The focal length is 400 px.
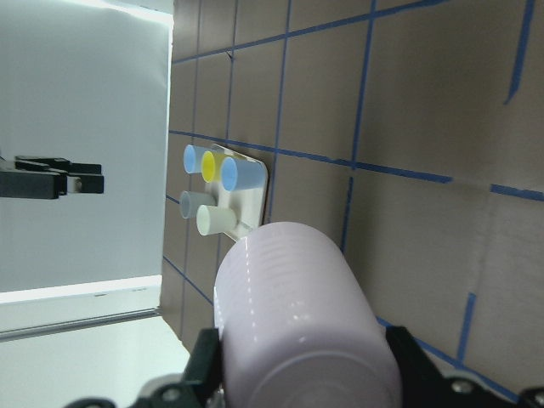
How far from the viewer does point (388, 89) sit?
2.021 feet

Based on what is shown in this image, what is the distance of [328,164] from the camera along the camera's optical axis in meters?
0.735

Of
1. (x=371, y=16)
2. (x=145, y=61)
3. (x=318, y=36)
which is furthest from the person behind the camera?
(x=145, y=61)

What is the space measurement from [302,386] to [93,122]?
2.194 meters

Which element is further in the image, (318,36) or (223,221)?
(223,221)

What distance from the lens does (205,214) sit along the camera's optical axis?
100.6cm

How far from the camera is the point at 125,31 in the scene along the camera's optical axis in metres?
2.031

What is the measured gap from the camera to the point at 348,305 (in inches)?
5.06

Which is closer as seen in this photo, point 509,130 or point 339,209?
point 509,130

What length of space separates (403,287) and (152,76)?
1945mm

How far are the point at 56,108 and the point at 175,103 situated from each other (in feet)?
2.980

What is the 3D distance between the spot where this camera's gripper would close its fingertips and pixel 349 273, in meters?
0.035

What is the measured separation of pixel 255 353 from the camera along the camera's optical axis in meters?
0.116

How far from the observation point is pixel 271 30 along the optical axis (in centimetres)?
88.1

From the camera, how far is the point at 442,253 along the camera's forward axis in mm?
545

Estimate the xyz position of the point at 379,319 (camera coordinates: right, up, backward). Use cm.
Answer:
(17.0, -18.5, -63.5)

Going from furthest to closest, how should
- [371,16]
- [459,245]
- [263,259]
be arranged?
[371,16]
[459,245]
[263,259]

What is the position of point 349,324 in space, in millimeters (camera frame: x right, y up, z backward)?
(23, -36, -118)

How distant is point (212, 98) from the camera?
114.0 centimetres

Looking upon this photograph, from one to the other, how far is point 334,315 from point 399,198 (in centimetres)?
51.5

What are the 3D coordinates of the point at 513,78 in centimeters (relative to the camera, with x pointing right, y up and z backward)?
(28.2, 14.7, -46.2)

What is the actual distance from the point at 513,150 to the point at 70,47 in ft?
6.735

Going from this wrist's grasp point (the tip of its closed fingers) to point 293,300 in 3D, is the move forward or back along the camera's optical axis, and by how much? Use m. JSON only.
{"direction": "back", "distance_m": 0.032}

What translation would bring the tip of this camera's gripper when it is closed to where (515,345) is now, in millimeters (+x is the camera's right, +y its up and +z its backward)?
(275, -110, -306)

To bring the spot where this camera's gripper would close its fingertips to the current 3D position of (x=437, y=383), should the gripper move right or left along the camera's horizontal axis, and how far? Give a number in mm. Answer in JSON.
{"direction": "right", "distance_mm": 34}

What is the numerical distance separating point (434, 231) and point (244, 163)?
1.492 ft

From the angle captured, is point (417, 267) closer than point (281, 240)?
No
